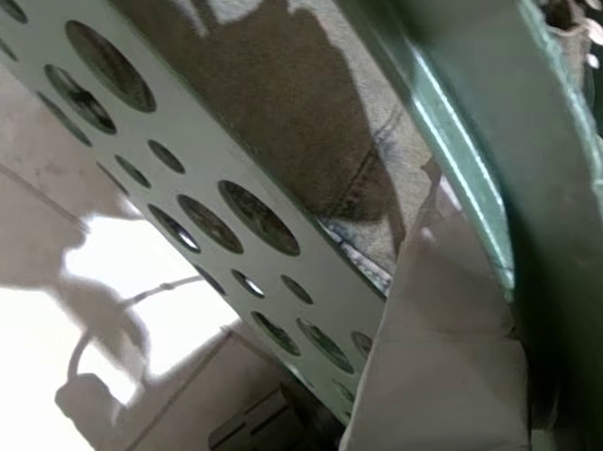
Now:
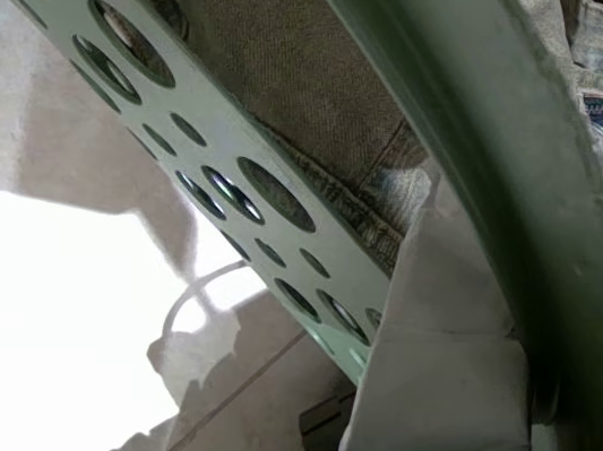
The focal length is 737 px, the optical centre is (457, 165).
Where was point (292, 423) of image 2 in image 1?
[204, 447]
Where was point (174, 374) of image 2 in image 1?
[85, 416]
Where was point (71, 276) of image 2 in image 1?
out of view
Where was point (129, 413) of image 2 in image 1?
out of view
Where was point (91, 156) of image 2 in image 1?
out of view
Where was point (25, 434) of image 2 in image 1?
out of view
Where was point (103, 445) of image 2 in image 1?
out of view
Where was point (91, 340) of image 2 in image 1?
out of view
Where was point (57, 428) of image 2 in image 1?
out of view
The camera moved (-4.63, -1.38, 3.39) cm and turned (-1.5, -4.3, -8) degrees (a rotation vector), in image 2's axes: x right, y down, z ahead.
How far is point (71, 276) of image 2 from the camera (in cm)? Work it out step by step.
In image 1: out of view, so can't triangulate
Estimated depth: about 43.2 cm
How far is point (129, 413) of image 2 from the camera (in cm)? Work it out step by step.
In image 1: out of view, so can't triangulate
Estimated depth: about 45.3 cm
